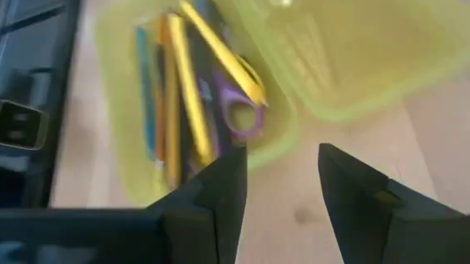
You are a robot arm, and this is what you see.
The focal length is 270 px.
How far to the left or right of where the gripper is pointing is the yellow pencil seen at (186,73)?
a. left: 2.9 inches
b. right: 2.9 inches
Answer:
a
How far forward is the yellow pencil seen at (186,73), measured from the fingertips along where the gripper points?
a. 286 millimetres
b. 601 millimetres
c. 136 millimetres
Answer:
c
